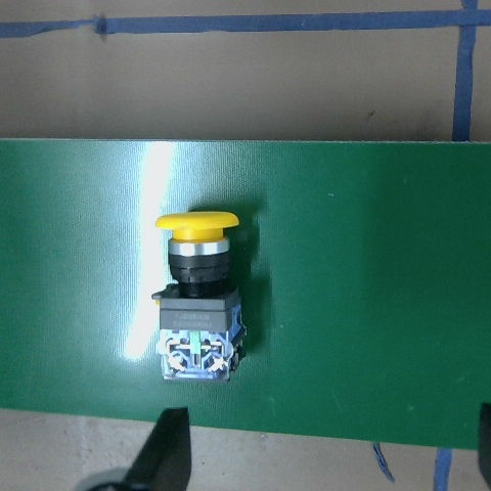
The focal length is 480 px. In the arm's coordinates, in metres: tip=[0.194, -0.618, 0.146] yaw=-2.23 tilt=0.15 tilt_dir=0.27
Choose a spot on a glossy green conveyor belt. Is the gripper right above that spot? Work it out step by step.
Glossy green conveyor belt: at (422, 281)
Going straight down, the gripper lands at: (340, 354)
Offset right in the picture ≈ 0.041 m
Offset up in the picture ≈ 0.037 m
Picture right, in the arm's axes = (cos(yaw), sin(yaw)) = (cos(-2.23), sin(-2.23)) = (-0.612, -0.790)
Picture up, in the arm's axes = (-sin(yaw), cos(yaw)) = (0.790, -0.612)
Move = offset right × picture right + offset up × picture up = 0.041 × (-0.612, -0.790) + 0.037 × (0.790, -0.612) = (0.004, -0.055) m
Target = tip + move = (0.194, -0.618) + (0.004, -0.055) = (0.198, -0.673) m
Length of the move = √(0.004² + (-0.055)²) = 0.055 m
Lined up (within 0.02 m)? 0.055 ≥ 0.02, so no
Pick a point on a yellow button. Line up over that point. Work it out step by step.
Yellow button: at (193, 225)
Going straight down, the gripper lands at: (340, 354)
Offset right in the picture ≈ -0.066 m
Offset up in the picture ≈ 0.068 m
Picture right, in the arm's axes = (cos(yaw), sin(yaw)) = (cos(-2.23), sin(-2.23)) = (-0.612, -0.790)
Picture up, in the arm's axes = (-sin(yaw), cos(yaw)) = (0.790, -0.612)
Move = offset right × picture right + offset up × picture up = -0.066 × (-0.612, -0.790) + 0.068 × (0.790, -0.612) = (0.094, 0.011) m
Target = tip + move = (0.194, -0.618) + (0.094, 0.011) = (0.288, -0.607) m
Length of the move = √(0.094² + 0.011²) = 0.095 m
Lined up already (within 0.02 m)? 0.095 ≥ 0.02, so no
